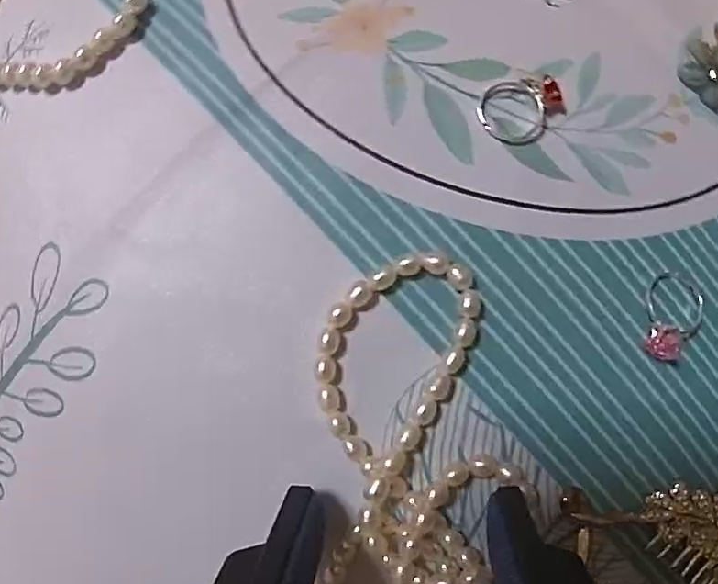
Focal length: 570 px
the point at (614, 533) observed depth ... 119 mm
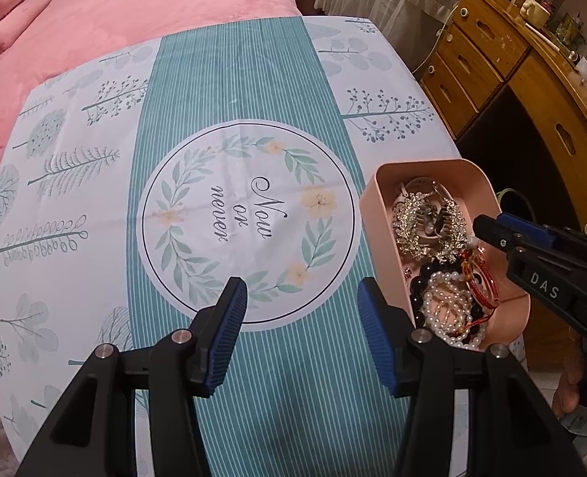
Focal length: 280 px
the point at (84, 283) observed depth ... 204 mm
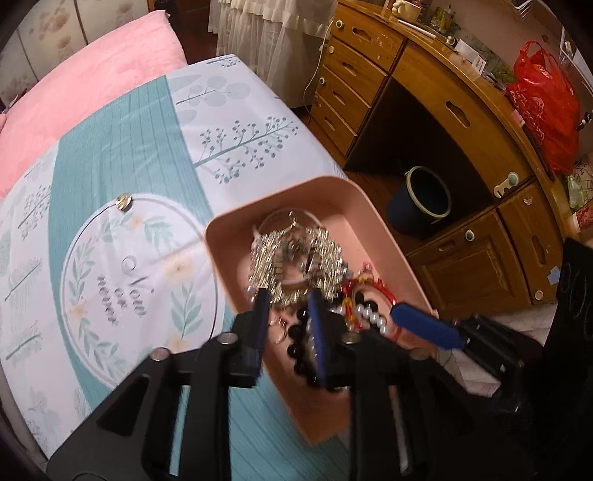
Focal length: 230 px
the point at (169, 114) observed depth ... 245 mm
